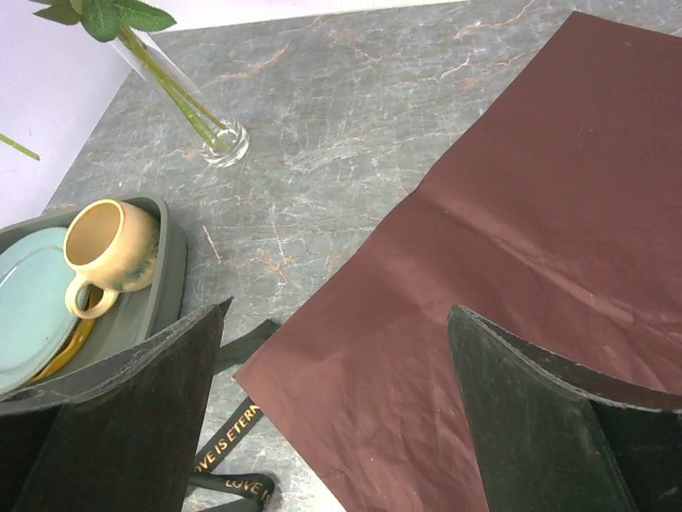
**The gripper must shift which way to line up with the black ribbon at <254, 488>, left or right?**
left

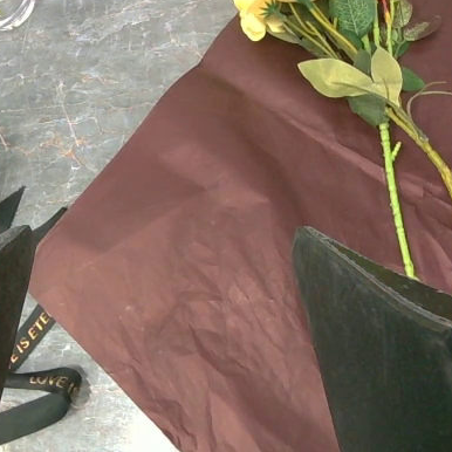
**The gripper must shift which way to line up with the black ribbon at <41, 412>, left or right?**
left

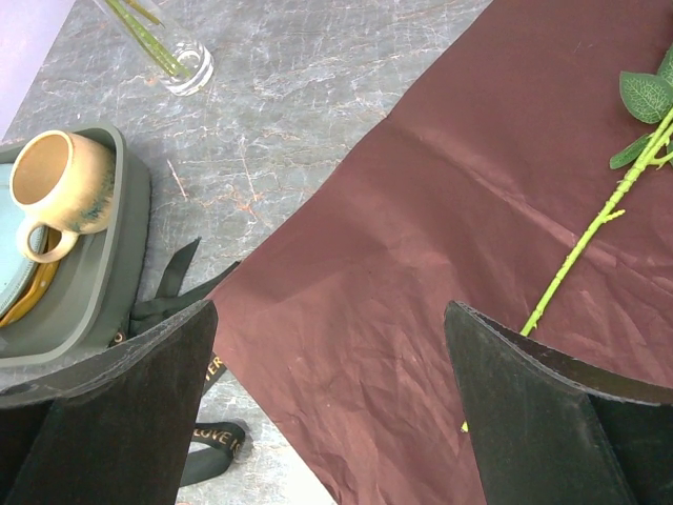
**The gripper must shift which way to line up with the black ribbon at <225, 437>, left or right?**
left

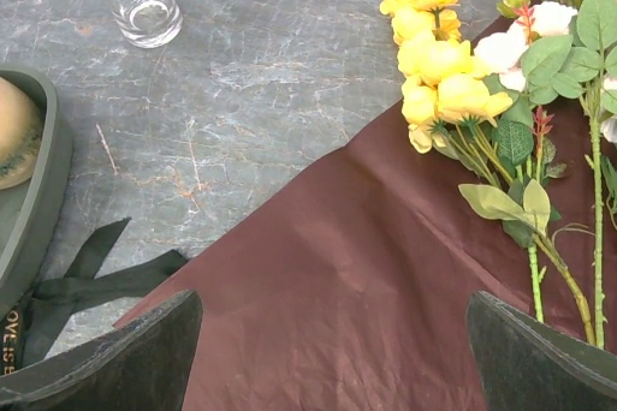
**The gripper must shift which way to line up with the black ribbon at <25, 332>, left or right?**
left

